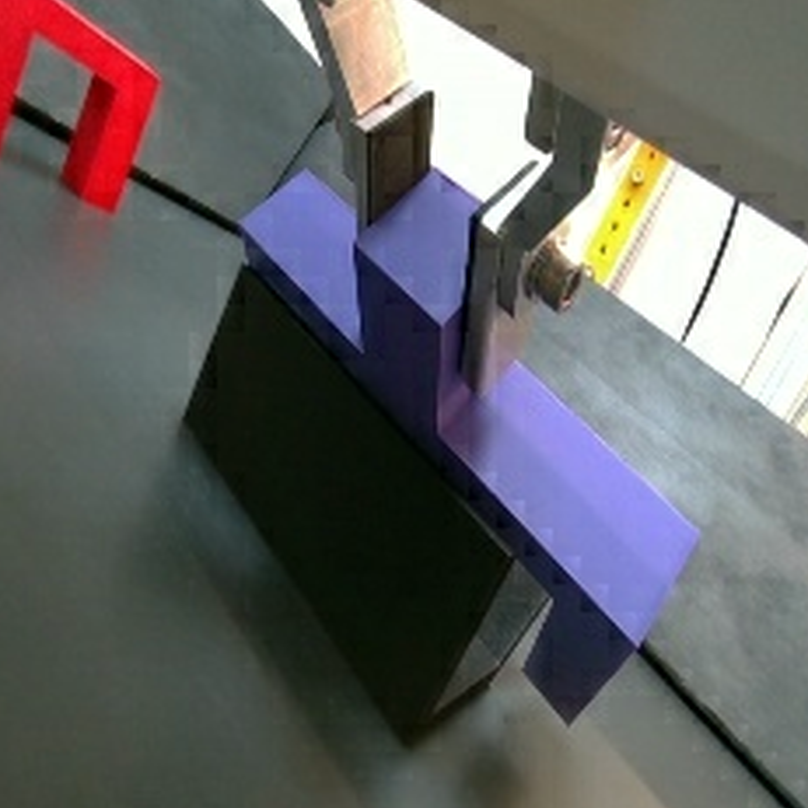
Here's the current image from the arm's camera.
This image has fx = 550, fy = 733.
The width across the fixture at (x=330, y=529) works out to 5.4 centimetres.
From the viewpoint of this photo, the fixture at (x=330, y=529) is 16.2 centimetres away.
